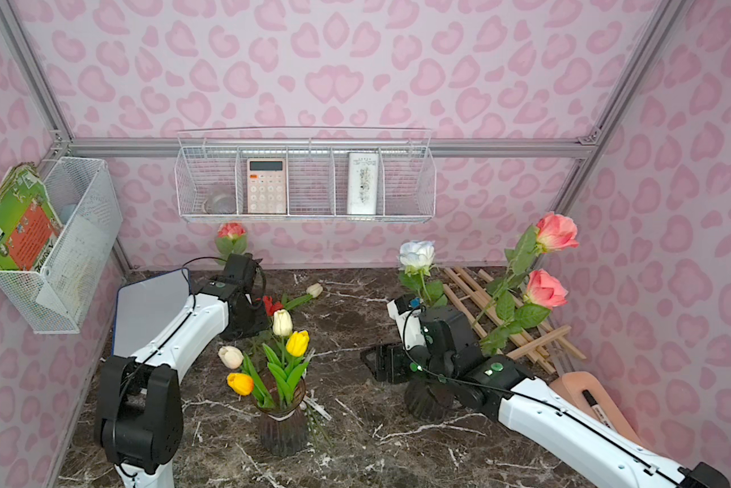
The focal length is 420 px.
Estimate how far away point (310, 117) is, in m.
0.944
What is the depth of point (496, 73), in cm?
87.5
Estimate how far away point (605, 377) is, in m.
0.987
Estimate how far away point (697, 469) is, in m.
0.427
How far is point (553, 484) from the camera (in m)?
0.845
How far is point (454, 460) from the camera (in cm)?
87.6
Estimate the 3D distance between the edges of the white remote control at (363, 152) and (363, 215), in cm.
13.5
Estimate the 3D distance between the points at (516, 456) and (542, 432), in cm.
43.3
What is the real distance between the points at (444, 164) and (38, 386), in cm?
104.7
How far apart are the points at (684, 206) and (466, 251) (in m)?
0.504
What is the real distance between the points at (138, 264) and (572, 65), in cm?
117.9
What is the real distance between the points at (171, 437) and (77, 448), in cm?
51.5
